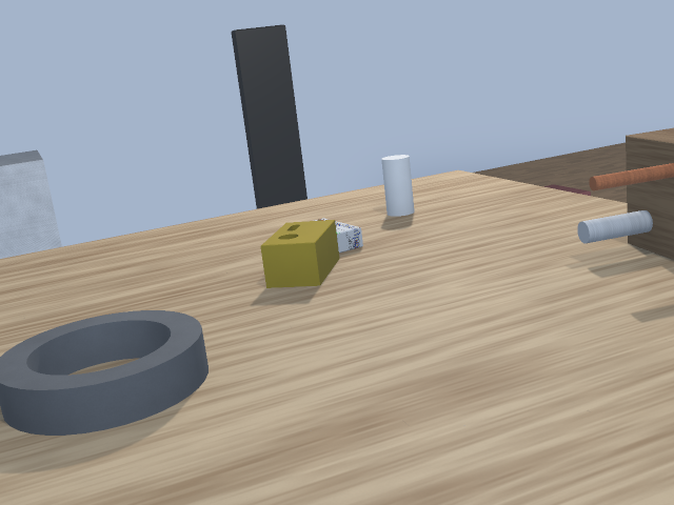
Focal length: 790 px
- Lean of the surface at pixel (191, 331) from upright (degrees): 90
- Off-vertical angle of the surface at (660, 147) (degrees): 0
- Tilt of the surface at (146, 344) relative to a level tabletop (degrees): 90
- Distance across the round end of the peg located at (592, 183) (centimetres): 1
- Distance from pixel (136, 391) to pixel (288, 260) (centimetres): 20
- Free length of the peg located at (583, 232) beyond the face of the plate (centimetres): 5
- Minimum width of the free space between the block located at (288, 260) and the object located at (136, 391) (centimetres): 11
